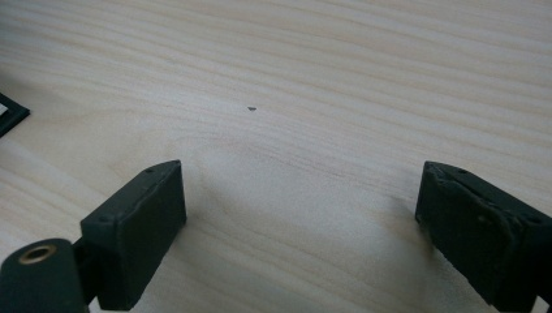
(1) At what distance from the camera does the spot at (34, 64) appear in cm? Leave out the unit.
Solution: 13.7
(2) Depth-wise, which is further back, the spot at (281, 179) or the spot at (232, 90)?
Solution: spot at (232, 90)
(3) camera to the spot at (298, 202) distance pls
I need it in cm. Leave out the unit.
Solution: 10.3
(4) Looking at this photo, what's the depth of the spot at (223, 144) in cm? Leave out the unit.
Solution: 11.5
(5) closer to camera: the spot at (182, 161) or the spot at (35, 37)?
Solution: spot at (182, 161)
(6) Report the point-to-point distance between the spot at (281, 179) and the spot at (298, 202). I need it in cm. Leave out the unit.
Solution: 1.1
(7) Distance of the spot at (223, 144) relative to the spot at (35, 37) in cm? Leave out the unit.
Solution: 12.3
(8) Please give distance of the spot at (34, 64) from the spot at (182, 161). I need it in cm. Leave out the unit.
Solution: 9.7
